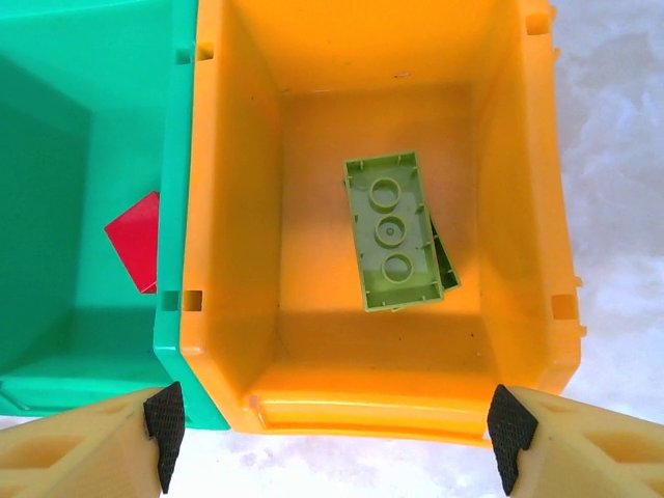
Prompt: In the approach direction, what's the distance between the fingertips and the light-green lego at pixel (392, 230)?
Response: 89 mm

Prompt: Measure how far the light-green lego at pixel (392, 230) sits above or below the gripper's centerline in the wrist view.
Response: Up by 7 mm

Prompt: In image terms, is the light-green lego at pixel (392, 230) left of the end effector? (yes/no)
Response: No

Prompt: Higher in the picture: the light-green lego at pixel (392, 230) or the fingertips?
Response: The light-green lego at pixel (392, 230)

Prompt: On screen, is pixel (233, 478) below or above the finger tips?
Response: Below

